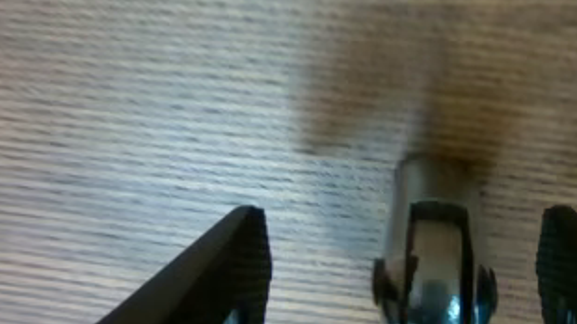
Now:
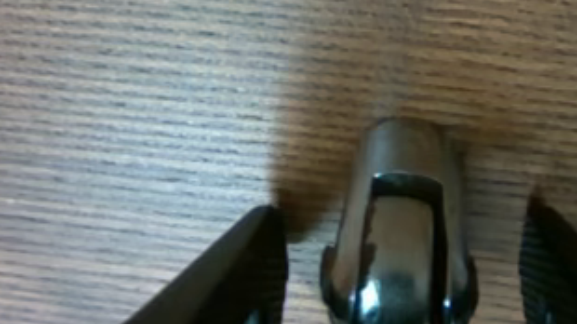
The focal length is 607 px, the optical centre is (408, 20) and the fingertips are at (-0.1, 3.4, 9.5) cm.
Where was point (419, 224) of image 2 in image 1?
[451, 243]
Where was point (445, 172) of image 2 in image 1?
[470, 200]
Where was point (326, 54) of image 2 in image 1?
[369, 100]
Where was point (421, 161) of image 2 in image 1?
[450, 191]
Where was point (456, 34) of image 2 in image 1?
[478, 85]
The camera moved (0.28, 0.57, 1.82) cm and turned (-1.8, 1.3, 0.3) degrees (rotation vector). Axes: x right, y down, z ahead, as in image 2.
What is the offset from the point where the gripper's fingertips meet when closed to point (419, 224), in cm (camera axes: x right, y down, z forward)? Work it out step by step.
Same point in image 1: (451, 243)
Lens distortion: small
Corrected for the turn = (451, 243) rotated by (1.8, -1.3, -0.3) degrees = (438, 221)
Disparity in x = 438 - 419 = 19 px
Pixels from centre = 438 - 408 = 30 px
Depth = (focal length * move right - pixels from centre * move ahead) / disparity = (607 * 0.28 - 30 * 1.82) / 19 = (169.96 - 54.6) / 19 = 115.36 / 19 = 6.1 cm
Right of the camera = (x - centre x) * depth / focal length = (419 - 408) * 6.1 / 607 = 0.1 cm
Down from the camera = (y - centre y) * depth / focal length = (224 - 20) * 6.1 / 607 = 2.1 cm
Offset = (right, down, depth) - fingertips = (0.1, 2.1, 6.1) - (-0.1, 3.4, 9.5) = (0.2, -1.3, -3.4) cm
Between the fingers? no
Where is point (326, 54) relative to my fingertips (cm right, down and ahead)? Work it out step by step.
Same point in image 1: (369, 100)
Lens distortion: small
Corrected for the turn = (369, 100) rotated by (1.8, -1.3, -0.3) degrees = (356, 81)
Disparity in x = 356 - 326 = 30 px
Pixels from centre = 356 - 408 = -52 px
Depth = (focal length * move right - pixels from centre * move ahead) / disparity = (607 * 0.28 - (-52) * 1.82) / 30 = (169.96 - (-94.64)) / 30 = 264.6 / 30 = 8.8 cm
Right of the camera = (x - centre x) * depth / focal length = (326 - 408) * 8.8 / 607 = -1.2 cm
Down from the camera = (y - centre y) * depth / focal length = (54 - 20) * 8.8 / 607 = 0.5 cm
Offset = (right, down, depth) - fingertips = (-1.2, 0.5, 8.8) - (-0.1, 3.4, 9.5) = (-1.1, -2.9, -0.7) cm
Between the fingers? no
